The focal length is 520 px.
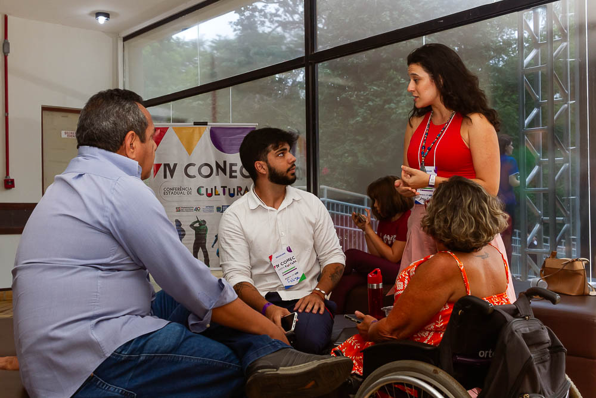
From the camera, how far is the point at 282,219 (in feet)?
9.04

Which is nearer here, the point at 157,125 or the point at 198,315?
the point at 198,315

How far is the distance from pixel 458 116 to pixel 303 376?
1445mm

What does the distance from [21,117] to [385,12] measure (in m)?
4.57

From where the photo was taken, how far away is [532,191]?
3357 mm

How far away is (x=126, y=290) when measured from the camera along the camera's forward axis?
1.37 m

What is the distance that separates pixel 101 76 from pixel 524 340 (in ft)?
22.1

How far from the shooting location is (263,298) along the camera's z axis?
2422 millimetres

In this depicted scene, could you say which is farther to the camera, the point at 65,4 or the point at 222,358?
the point at 65,4

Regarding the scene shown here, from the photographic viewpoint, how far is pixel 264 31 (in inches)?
209

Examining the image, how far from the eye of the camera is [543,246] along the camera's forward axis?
10.8 feet

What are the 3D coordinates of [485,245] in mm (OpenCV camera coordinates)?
(578, 143, 1616)

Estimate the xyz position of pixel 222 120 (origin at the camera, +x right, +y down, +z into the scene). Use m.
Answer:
(-0.83, -0.86, 5.70)

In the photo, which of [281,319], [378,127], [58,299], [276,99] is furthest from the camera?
[276,99]

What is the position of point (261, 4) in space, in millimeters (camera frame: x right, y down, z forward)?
(-371, -1998, 5387)

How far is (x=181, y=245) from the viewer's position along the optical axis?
54.6 inches

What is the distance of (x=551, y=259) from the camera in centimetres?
261

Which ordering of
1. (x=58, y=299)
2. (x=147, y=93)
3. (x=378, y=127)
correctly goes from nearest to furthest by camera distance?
(x=58, y=299)
(x=378, y=127)
(x=147, y=93)

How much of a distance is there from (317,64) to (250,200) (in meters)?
2.41

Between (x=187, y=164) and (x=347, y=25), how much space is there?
188 cm

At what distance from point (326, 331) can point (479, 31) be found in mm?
2446

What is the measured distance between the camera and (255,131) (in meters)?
3.03

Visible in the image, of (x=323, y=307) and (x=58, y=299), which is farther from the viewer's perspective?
(x=323, y=307)
